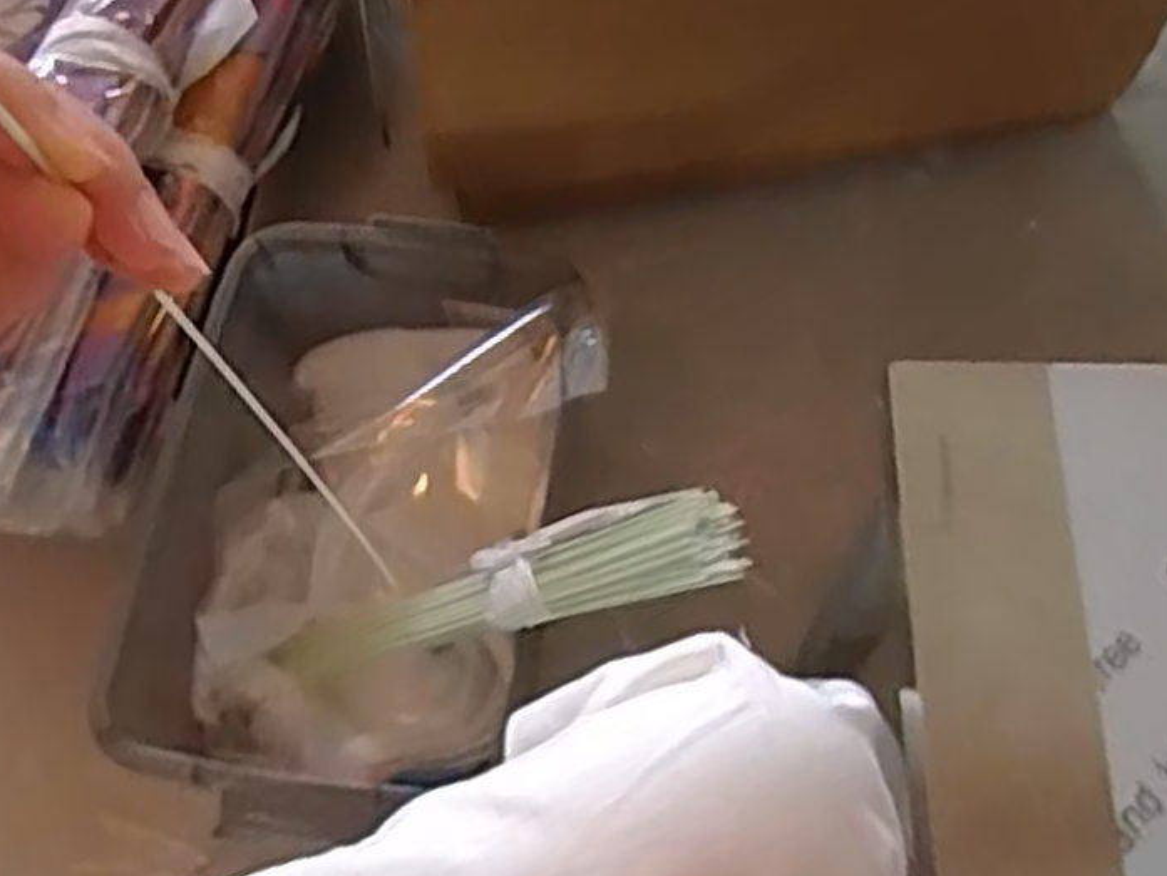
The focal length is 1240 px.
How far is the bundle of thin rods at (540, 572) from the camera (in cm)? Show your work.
Edge pixels: (274, 650), (746, 540)
Real span ≈ 29.3 cm
Apparent span = sqrt((746 - 274)^2 + (650 - 540)^2) = 485 px
Depth = focal length * real span / apparent span = 1240 * 29.3 / 485 = 74.9 cm
